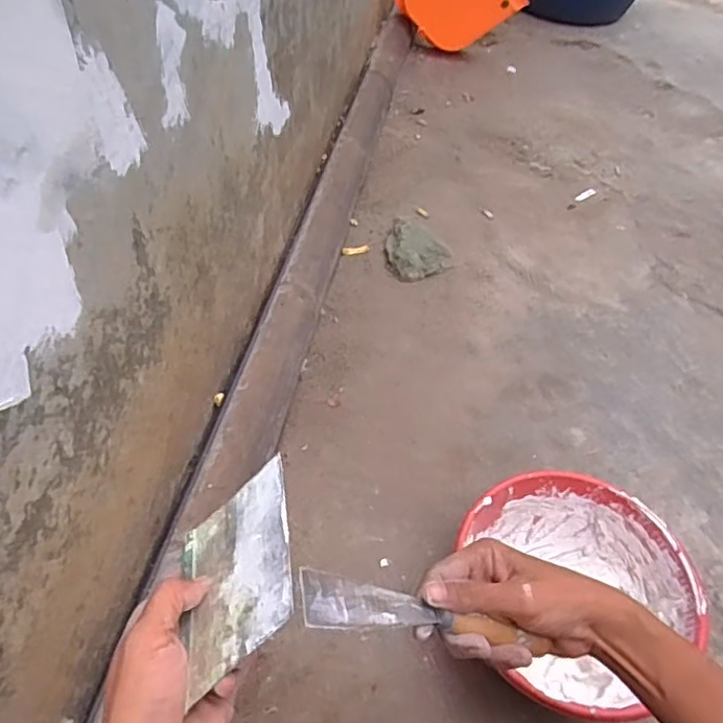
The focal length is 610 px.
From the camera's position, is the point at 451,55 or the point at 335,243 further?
the point at 451,55

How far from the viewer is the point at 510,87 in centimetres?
164.5

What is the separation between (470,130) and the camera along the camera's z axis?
1446 mm

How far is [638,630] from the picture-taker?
0.376 m

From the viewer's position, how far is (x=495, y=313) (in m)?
1.043

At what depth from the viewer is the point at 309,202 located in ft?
3.575

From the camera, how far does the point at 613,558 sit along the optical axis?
2.440 feet

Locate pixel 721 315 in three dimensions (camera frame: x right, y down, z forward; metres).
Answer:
(0.645, -0.083, 1.092)

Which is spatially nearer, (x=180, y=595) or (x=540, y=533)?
(x=180, y=595)

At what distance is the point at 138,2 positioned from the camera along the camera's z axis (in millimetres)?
433

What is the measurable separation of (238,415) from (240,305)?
155mm

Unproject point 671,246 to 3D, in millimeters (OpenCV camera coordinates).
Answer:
(606, -226, 1194)

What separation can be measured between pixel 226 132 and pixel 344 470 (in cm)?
44.3

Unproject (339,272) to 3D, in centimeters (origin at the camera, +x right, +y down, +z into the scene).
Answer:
(-4.0, -15.9, 108.5)

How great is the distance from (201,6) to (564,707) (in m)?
0.723

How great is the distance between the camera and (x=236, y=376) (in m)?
0.822

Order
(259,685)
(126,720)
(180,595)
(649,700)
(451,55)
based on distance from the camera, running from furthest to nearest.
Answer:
(451,55)
(259,685)
(649,700)
(180,595)
(126,720)

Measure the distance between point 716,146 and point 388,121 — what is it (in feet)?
2.619

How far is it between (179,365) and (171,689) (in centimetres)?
39.7

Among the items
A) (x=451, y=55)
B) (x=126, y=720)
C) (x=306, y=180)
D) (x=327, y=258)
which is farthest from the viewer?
(x=451, y=55)

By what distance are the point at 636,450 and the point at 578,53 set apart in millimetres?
1468

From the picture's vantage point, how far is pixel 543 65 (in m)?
1.775

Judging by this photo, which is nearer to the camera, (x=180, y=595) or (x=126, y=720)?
(x=126, y=720)
